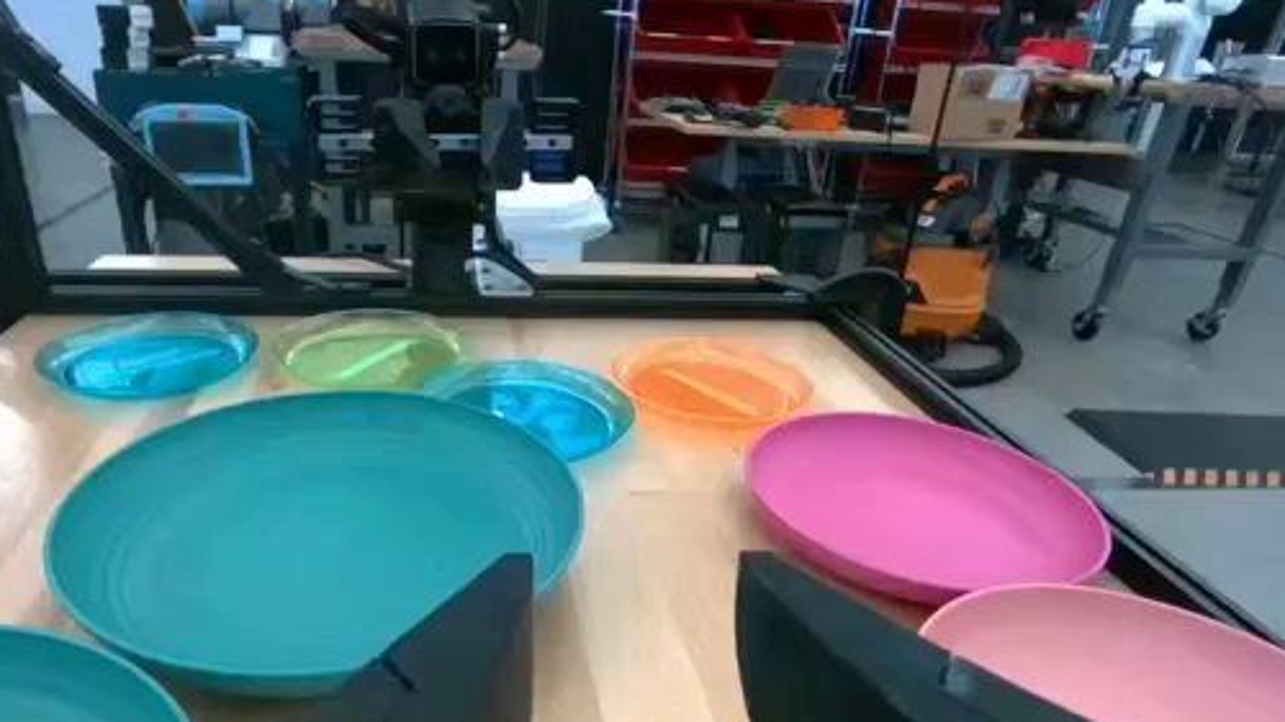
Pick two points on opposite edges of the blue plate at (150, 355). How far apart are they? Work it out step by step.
True size ≈ 15.5 cm
Opposite edges: (37, 355), (253, 355)
Apparent size = 253 - 37 = 216 px
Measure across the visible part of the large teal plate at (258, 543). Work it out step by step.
True size ≈ 23.8 cm
Opposite edges: (93, 631), (521, 431)
Apparent size = √((521 - 93)² + (631 - 431)²) = 472 px
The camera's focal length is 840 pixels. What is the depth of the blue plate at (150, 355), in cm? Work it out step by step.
Distance from the camera = focal length × true size / apparent size = 840 × 15.5 / 216 = 60.3 cm
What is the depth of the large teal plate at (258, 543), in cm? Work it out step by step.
Distance from the camera = focal length × true size / apparent size = 840 × 23.8 / 472 = 42.4 cm
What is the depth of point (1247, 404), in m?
2.803
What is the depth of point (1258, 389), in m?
2.938
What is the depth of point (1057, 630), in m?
0.387
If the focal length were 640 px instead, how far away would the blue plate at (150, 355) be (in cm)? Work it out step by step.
Distance from the camera = focal length × true size / apparent size = 640 × 15.5 / 216 = 45.9 cm
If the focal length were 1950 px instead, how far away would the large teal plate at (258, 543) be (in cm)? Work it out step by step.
Distance from the camera = focal length × true size / apparent size = 1950 × 23.8 / 472 = 98.3 cm
